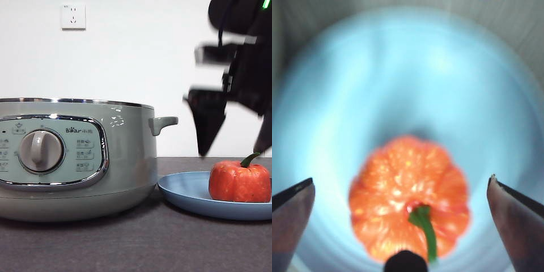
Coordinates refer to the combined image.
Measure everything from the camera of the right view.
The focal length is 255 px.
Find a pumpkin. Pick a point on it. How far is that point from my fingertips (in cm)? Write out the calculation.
Where the fingertips would meet: pixel (401, 184), depth ≈ 13.4 cm
Pumpkin: pixel (410, 198), depth ≈ 14.5 cm
Forward = object depth − fingertip depth = 14.5 − 13.4 = 1.1 cm
Right of the fingertips ≈ 0.5 cm
Down from the fingertips ≈ 1.0 cm
Straight-line distance = √(forward² + right² + down²) = √(1.1² + 0.5² + 1.0²) = 1.6 cm
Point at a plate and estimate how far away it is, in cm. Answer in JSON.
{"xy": [403, 85], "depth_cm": 20.3}
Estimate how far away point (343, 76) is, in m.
0.197
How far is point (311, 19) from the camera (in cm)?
20.7
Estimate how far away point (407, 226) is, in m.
0.145
